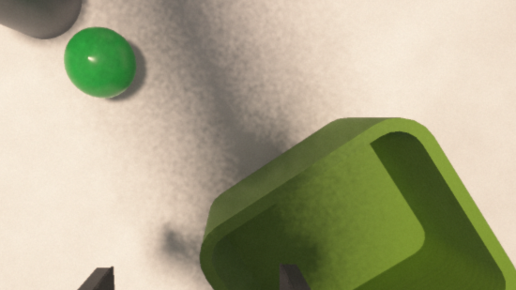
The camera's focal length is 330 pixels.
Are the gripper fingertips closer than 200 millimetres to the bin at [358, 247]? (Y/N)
Y
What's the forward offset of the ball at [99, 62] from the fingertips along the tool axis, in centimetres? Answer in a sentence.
Looking down the gripper's axis, the fingertips are behind the ball at [99, 62] by 4.9 centimetres.
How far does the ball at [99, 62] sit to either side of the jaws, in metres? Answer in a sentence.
Taken left-right from the claw, the ball at [99, 62] is located 0.054 metres left.
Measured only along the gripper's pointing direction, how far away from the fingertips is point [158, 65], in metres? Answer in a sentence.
The gripper's remaining advance to be level with point [158, 65] is 0.086 metres.
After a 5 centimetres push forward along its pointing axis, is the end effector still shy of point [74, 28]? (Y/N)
Y
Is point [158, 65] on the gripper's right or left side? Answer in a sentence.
In the photo, point [158, 65] is found to the left of the gripper.
